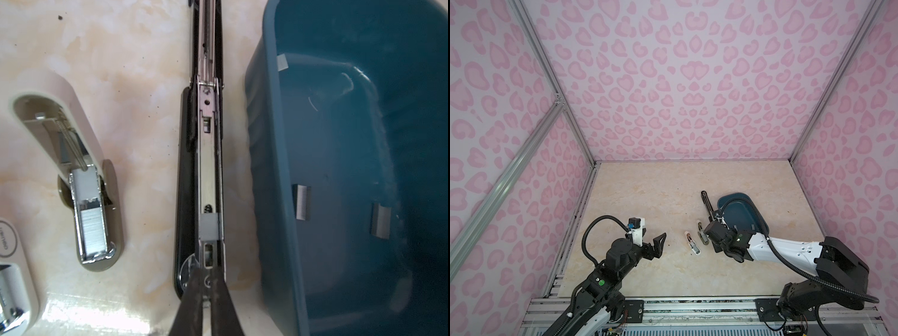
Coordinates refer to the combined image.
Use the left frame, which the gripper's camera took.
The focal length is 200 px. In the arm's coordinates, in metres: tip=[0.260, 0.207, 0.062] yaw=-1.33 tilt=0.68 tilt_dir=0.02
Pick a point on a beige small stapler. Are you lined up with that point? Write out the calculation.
Beige small stapler: pixel (89, 208)
Spot straight below the gripper: (195, 262)
Gap right in the picture ≈ -0.065 m
Gap up in the picture ≈ 0.031 m
Picture right, in the arm's axes = (cos(yaw), sin(yaw)) = (cos(-1.33), sin(-1.33)) = (0.238, -0.971)
Picture up, in the arm's axes = (-sin(yaw), cos(yaw)) = (0.971, 0.238)
Move = gap right * picture right + gap up * picture up = -0.065 * (0.238, -0.971) + 0.031 * (0.971, 0.238) = (0.015, 0.070) m
New position = tip + move = (0.260, 0.207) + (0.015, 0.070) = (0.275, 0.277) m
Distance to move = sqrt(0.015^2 + 0.070^2) = 0.072 m
Lined up (within 0.02 m)? 0.072 >= 0.02, so no
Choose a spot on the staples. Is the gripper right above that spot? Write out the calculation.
Staples: pixel (301, 202)
Spot straight below the gripper: (195, 262)
Gap right in the picture ≈ 0.091 m
Gap up in the picture ≈ 0.034 m
Picture right, in the arm's axes = (cos(yaw), sin(yaw)) = (cos(-1.33), sin(-1.33)) = (0.238, -0.971)
Picture up, in the arm's axes = (-sin(yaw), cos(yaw)) = (0.971, 0.238)
Move = gap right * picture right + gap up * picture up = 0.091 * (0.238, -0.971) + 0.034 * (0.971, 0.238) = (0.055, -0.080) m
New position = tip + move = (0.260, 0.207) + (0.055, -0.080) = (0.315, 0.127) m
Distance to move = sqrt(0.055^2 + (-0.080)^2) = 0.097 m
Lined up (within 0.02 m)? 0.097 >= 0.02, so no
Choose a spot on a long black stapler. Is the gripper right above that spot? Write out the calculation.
Long black stapler: pixel (208, 155)
Spot straight below the gripper: (195, 262)
Gap right in the picture ≈ 0.008 m
Gap up in the picture ≈ 0.063 m
Picture right, in the arm's axes = (cos(yaw), sin(yaw)) = (cos(-1.33), sin(-1.33)) = (0.238, -0.971)
Picture up, in the arm's axes = (-sin(yaw), cos(yaw)) = (0.971, 0.238)
Move = gap right * picture right + gap up * picture up = 0.008 * (0.238, -0.971) + 0.063 * (0.971, 0.238) = (0.063, 0.007) m
New position = tip + move = (0.260, 0.207) + (0.063, 0.007) = (0.323, 0.214) m
Distance to move = sqrt(0.063^2 + 0.007^2) = 0.063 m
Lined up (within 0.02 m)? 0.063 >= 0.02, so no
